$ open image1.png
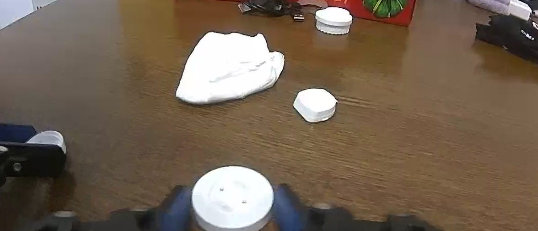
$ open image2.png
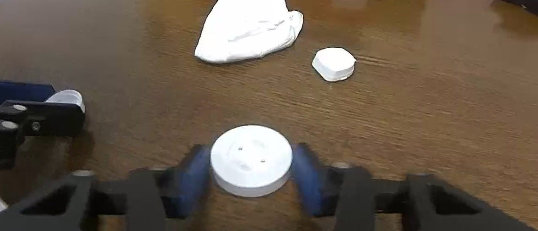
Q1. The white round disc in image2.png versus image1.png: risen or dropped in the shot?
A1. risen

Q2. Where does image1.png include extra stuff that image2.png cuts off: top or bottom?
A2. top

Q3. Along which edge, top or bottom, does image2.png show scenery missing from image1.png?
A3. bottom

